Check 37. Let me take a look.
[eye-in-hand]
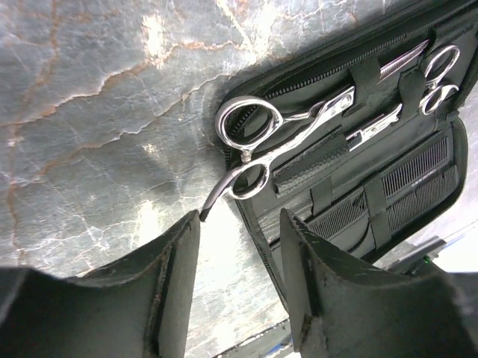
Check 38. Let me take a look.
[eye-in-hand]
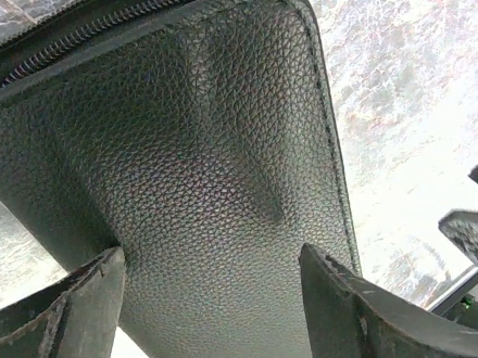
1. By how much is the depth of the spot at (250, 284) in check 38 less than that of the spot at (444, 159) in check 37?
9 cm
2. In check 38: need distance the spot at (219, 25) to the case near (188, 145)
4 cm
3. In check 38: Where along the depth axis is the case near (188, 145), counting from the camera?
13 cm
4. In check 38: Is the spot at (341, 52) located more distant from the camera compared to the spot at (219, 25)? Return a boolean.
true
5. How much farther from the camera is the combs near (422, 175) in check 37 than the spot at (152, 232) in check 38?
11 cm
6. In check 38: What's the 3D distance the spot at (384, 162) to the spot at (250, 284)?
17 cm
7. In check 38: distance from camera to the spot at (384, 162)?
30 cm
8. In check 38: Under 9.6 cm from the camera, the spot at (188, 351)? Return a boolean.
false
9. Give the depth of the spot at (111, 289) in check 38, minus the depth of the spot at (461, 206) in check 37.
-39 cm
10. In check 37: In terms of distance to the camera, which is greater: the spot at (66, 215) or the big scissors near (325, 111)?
the big scissors near (325, 111)
